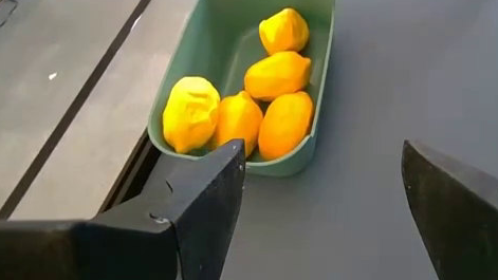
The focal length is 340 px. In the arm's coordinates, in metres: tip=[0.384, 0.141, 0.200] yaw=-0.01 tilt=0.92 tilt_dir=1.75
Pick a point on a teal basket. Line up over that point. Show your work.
Teal basket: pixel (219, 50)
Going straight down, the gripper lands at: (372, 243)
Offset right in the image ≈ -0.146 m
Offset up in the image ≈ 0.207 m
Image right, in the arm's axes = (cos(yaw), sin(yaw)) = (cos(-0.01), sin(-0.01)) = (1.000, -0.010)
Image up, in the arm's axes = (-sin(yaw), cos(yaw)) = (0.010, 1.000)
Move = offset right × image right + offset up × image up = -0.146 × (1.000, -0.010) + 0.207 × (0.010, 1.000) = (-0.144, 0.208) m
Goal = tip + move = (0.384, 0.141) + (-0.144, 0.208) = (0.240, 0.349) m
Distance to move = √((-0.144)² + 0.208²) = 0.253 m
Lined up to begin with (within 0.02 m)? 0.253 ≥ 0.02, so no
